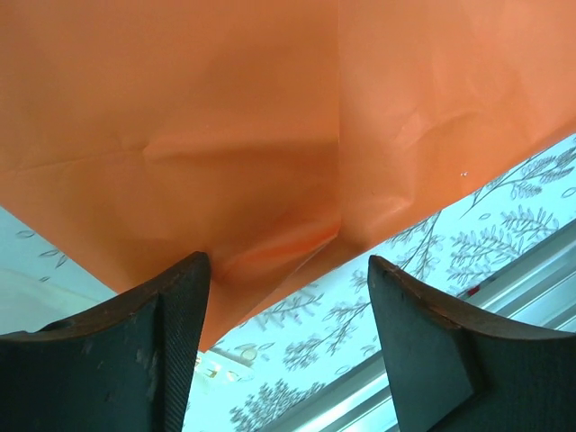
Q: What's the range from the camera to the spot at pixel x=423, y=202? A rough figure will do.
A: Roughly 6 in.
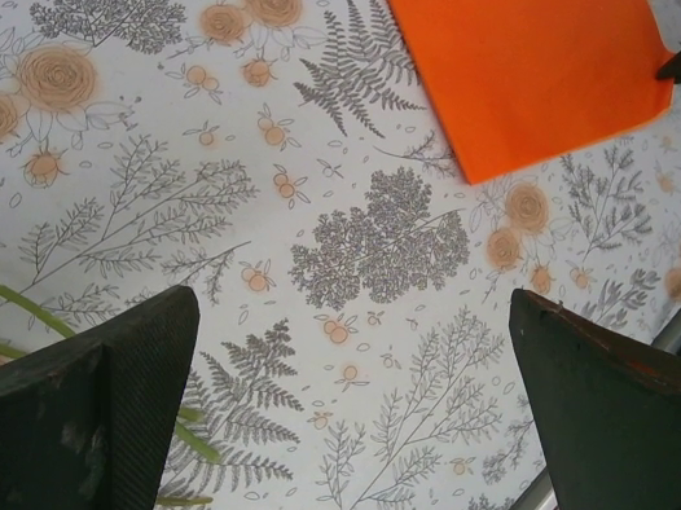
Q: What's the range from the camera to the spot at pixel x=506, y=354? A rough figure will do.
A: Roughly 14 in.
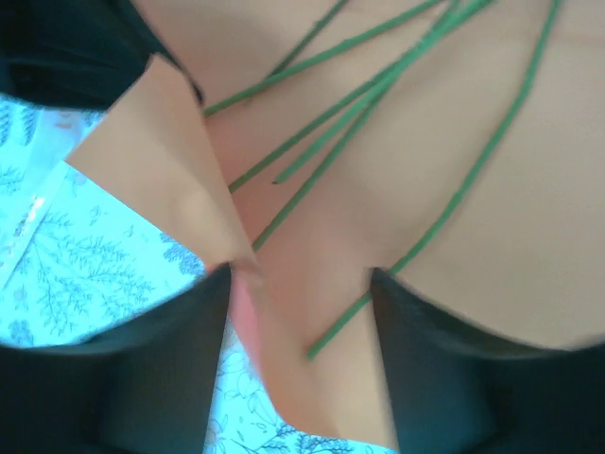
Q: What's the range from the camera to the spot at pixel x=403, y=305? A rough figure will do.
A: Roughly 4 in.
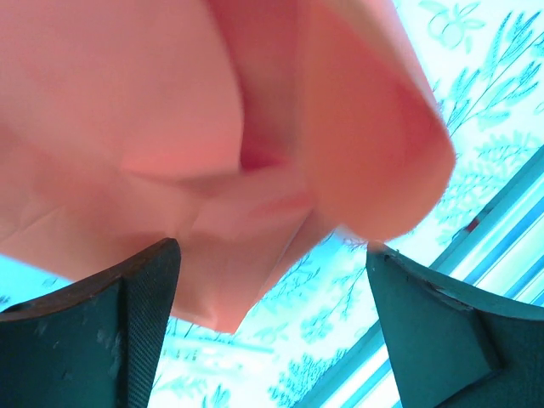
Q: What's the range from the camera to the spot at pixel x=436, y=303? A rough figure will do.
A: Roughly 3 in.
